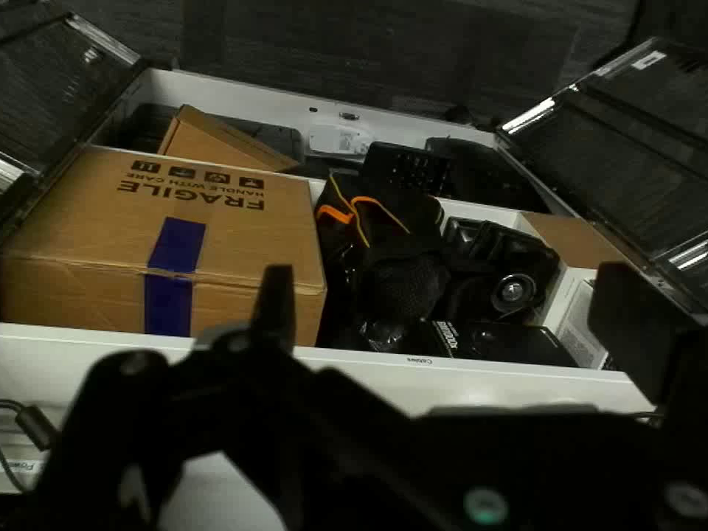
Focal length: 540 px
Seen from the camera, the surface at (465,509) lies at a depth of 2.6 inches.
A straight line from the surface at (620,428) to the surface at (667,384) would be 1.8 inches long.
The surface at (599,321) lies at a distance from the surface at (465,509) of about 4.2 inches.
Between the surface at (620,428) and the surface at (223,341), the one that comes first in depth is the surface at (620,428).
